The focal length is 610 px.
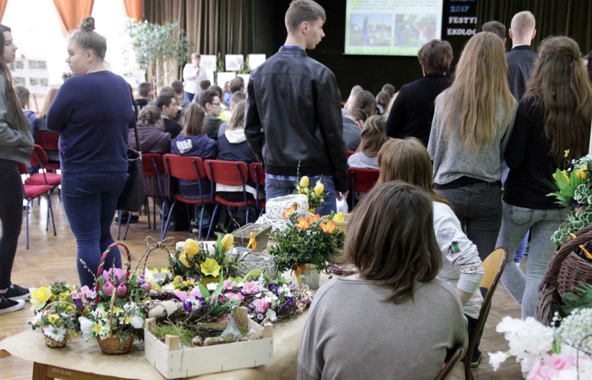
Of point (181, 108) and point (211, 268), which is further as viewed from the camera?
point (181, 108)

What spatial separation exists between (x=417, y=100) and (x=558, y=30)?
847 centimetres

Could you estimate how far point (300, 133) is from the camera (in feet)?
10.7

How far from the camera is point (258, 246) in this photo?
243cm

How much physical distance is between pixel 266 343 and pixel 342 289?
0.33 metres

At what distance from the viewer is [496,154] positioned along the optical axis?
277 cm

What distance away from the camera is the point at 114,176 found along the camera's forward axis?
3139 millimetres

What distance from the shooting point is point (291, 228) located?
2.13m

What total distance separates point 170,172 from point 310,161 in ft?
7.16

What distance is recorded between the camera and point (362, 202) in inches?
57.7

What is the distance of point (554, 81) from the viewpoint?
268 cm

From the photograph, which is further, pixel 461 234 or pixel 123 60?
pixel 123 60

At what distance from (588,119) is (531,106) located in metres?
0.25

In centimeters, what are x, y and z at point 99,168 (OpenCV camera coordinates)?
(-98, -11, 307)

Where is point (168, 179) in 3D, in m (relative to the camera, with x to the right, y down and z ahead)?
(-1.08, -0.09, 5.19)

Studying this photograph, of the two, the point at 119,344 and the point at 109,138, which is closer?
the point at 119,344

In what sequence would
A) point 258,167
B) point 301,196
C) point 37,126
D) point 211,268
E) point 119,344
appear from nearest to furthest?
1. point 119,344
2. point 211,268
3. point 301,196
4. point 258,167
5. point 37,126

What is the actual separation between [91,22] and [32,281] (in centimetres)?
190

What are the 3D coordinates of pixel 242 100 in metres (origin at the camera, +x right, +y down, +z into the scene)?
(-0.45, -0.75, 5.17)

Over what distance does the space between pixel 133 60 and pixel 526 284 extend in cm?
963

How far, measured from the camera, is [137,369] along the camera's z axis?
155 centimetres

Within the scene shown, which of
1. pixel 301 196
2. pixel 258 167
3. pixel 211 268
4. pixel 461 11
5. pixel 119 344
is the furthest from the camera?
pixel 461 11

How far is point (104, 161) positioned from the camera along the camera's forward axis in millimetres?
3082
